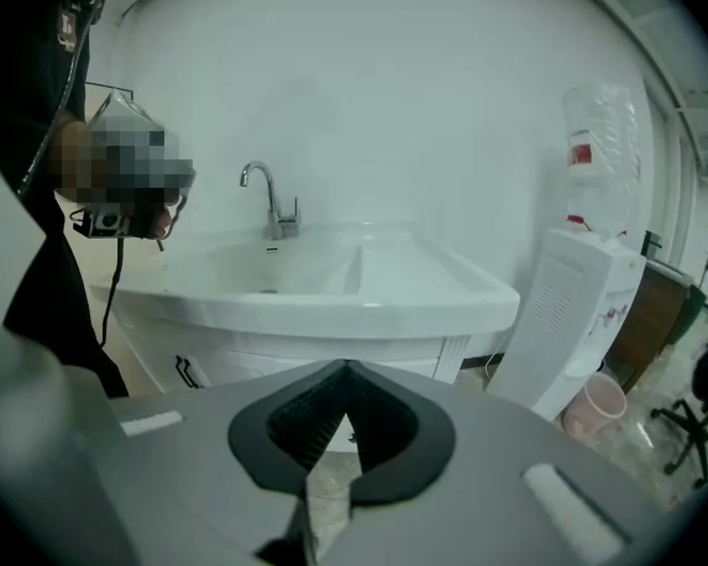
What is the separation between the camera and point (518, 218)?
603mm

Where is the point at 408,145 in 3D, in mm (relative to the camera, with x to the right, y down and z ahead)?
(190, -472, 535)

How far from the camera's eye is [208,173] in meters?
0.594

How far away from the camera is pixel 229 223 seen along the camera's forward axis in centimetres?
68.5

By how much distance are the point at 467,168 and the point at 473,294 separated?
611 millimetres

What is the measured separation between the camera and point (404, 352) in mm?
294

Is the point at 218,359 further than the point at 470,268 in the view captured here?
Yes

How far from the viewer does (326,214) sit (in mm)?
657

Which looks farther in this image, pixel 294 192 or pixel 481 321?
pixel 294 192

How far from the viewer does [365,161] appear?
569 millimetres

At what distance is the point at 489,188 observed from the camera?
57.0 centimetres

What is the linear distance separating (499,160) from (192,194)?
1.303 meters

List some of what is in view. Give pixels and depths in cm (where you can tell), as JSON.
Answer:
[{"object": "dark handle", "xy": [183, 371]}, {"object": "drawer", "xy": [268, 355], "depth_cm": 30.5}, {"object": "water dispenser", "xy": [565, 314]}]

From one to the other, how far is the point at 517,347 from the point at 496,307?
72.9 cm

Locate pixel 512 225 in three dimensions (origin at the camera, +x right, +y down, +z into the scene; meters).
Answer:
(0.657, -0.227, 0.619)

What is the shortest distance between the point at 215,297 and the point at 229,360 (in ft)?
0.583

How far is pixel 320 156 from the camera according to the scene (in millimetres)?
568

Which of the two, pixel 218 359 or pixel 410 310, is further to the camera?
pixel 218 359
